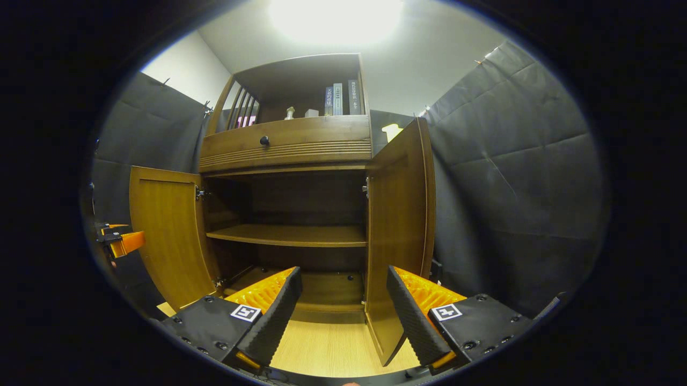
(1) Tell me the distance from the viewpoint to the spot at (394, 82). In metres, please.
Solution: 1.159
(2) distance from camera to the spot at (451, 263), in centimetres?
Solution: 89.0
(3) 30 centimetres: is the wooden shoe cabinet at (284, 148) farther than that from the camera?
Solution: yes
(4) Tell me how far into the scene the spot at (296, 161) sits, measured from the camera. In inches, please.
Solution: 17.2
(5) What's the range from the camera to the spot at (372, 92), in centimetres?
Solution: 129.0
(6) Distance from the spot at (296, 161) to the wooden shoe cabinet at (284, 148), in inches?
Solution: 2.3
